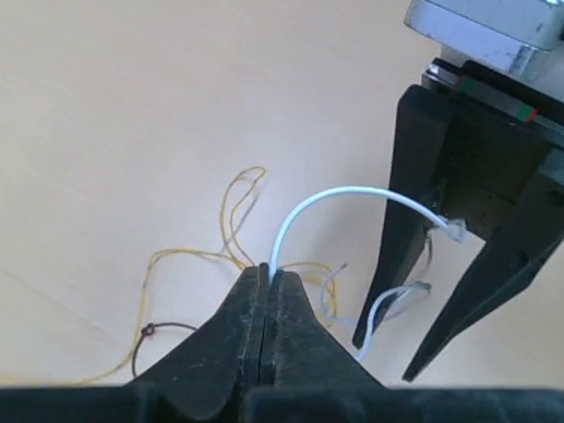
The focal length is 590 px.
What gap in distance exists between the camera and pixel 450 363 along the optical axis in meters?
0.420

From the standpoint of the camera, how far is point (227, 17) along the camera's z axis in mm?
498

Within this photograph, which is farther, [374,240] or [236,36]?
[236,36]

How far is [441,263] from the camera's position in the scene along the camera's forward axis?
44.7 cm

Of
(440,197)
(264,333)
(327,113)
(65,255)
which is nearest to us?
(264,333)

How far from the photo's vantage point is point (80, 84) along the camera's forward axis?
0.453 meters

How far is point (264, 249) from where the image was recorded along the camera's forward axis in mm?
429

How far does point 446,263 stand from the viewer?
0.448 meters

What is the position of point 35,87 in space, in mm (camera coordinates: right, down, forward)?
(-186, -93, 446)

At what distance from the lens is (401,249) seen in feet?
0.806

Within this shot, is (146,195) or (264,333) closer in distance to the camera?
(264,333)

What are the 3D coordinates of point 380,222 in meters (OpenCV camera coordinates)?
(0.076, 0.009, 0.452)

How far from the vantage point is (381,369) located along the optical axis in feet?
1.348

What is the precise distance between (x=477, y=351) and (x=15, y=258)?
33.3 centimetres

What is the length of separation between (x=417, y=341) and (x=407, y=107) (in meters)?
0.253

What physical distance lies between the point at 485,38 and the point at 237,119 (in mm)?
320

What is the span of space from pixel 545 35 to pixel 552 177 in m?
0.059

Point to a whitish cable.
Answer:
(339,191)
